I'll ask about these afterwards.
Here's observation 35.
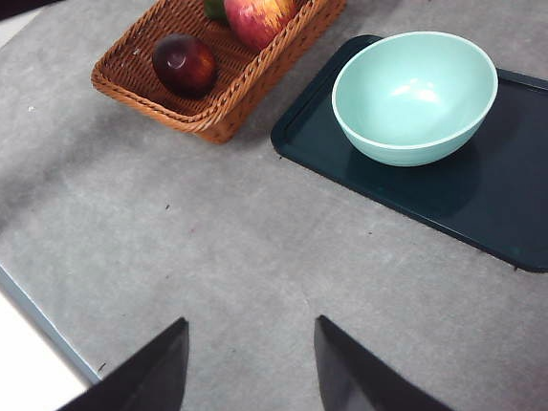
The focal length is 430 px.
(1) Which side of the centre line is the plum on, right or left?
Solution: Left.
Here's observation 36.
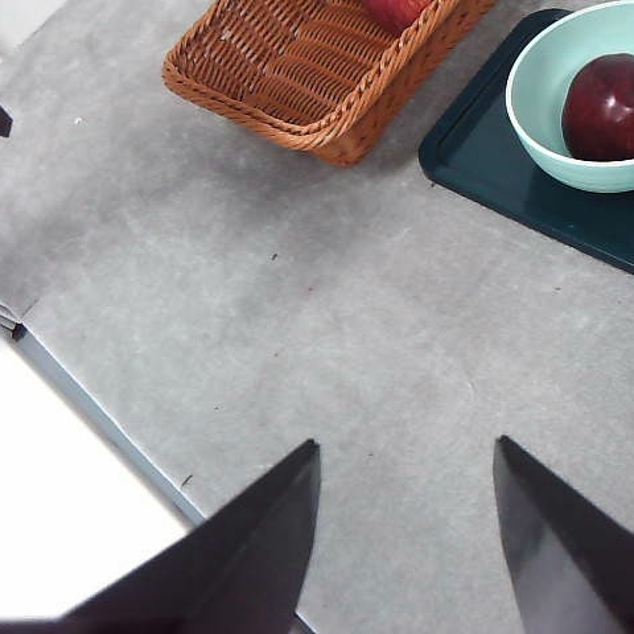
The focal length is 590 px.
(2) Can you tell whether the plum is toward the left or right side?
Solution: Right.
